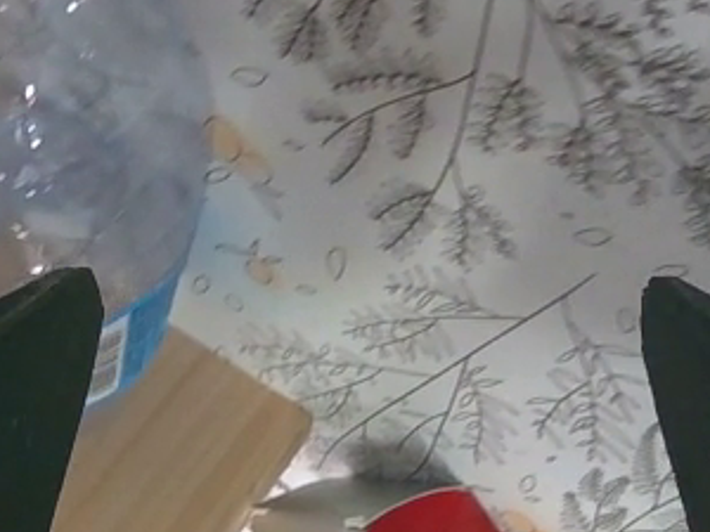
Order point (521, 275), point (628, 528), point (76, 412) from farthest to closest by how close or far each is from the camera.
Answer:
point (628, 528)
point (521, 275)
point (76, 412)

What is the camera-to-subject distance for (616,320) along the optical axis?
0.181 metres

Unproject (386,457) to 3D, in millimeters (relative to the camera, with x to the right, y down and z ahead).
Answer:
(9, 54, 272)

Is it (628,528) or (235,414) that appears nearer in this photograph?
(628,528)

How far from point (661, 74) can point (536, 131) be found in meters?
0.027

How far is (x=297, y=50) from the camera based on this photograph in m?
0.178

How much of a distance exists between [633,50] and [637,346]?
0.220ft

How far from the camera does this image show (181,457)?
266 millimetres

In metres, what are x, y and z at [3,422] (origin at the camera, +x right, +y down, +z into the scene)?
(-0.043, 0.019, 0.116)

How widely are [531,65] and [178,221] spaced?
0.340 feet

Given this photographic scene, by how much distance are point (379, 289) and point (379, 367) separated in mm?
31

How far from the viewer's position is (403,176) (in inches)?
7.31

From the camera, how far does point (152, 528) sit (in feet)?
0.833

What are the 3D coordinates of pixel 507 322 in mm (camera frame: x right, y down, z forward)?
(33, 12, 200)

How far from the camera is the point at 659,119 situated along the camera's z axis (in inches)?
5.68

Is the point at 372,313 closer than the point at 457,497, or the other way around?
the point at 372,313

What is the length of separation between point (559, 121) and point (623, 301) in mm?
41

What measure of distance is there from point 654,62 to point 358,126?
64 millimetres

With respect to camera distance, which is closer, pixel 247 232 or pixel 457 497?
pixel 247 232

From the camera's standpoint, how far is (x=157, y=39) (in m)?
0.198

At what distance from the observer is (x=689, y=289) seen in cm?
13.3

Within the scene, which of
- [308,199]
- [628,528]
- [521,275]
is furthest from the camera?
[628,528]

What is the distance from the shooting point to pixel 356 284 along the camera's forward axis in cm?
22.1
